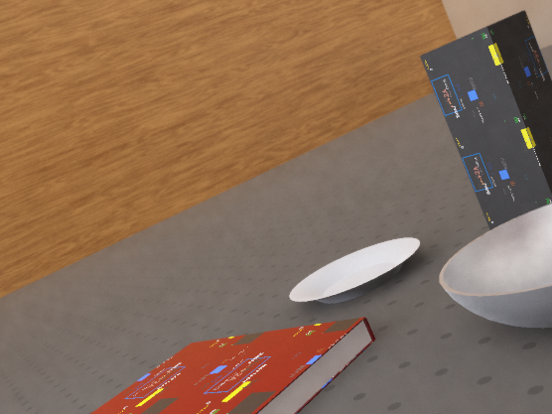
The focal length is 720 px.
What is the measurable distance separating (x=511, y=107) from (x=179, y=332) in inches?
19.59

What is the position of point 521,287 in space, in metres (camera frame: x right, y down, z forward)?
(0.177, 0.058, 0.511)

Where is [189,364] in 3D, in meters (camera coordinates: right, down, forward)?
(-0.078, 0.142, 0.653)

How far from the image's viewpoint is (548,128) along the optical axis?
2.014 feet

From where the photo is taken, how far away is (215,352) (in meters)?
0.652

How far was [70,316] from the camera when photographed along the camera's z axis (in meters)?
1.450

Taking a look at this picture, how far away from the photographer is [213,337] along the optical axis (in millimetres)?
798

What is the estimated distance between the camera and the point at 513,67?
0.596m

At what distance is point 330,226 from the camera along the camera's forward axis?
115.4cm

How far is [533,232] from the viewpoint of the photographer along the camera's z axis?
1.774 feet

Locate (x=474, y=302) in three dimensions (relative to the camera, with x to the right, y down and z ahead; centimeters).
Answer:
(11.9, 5.8, 42.9)

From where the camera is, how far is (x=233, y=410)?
1.618ft

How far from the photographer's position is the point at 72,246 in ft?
9.427
